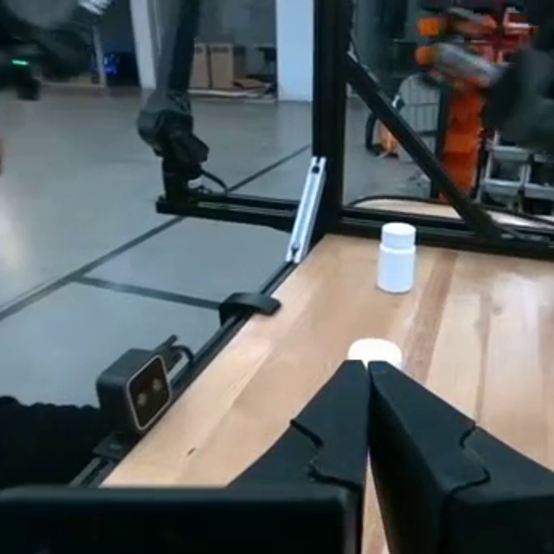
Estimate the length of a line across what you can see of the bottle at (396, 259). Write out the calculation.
True size ≈ 7.5 cm
Edge pixels: (396, 224), (396, 293)
Apparent size = 293 - 224 = 69 px
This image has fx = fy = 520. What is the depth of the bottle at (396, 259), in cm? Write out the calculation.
Distance from the camera = focal length × true size / apparent size = 520 × 7.5 / 69 = 56.5 cm
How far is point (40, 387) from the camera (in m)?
1.668
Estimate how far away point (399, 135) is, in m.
0.644
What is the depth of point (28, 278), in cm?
238.6
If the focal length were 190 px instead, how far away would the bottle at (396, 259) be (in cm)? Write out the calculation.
Distance from the camera = focal length × true size / apparent size = 190 × 7.5 / 69 = 20.7 cm
